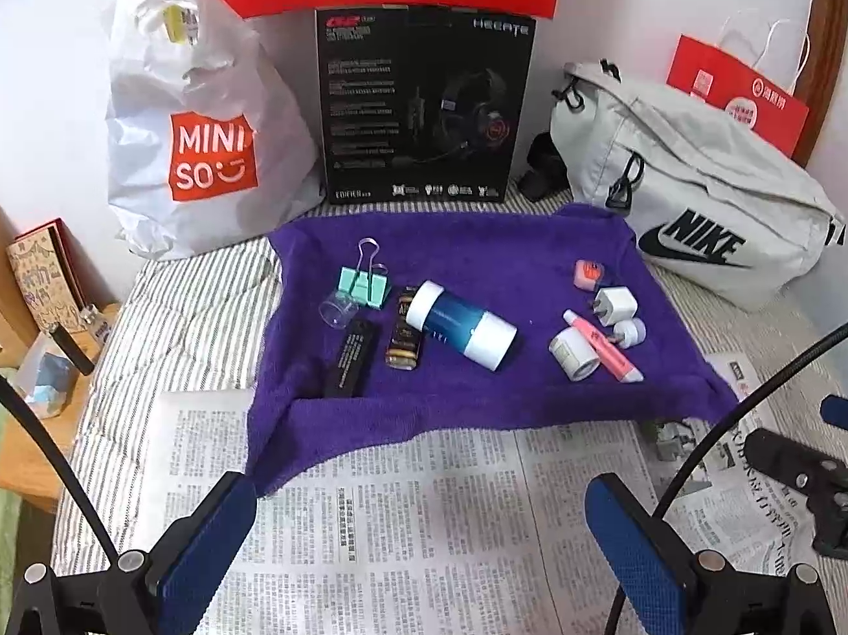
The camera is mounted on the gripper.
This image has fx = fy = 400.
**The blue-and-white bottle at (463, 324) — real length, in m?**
0.076

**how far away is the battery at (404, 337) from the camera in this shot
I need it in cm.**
29.8

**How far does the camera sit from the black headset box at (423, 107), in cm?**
34.2

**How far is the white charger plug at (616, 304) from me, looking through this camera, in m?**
0.310

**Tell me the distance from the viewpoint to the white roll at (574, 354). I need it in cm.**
27.6

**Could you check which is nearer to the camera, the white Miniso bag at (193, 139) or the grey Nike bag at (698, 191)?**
white Miniso bag

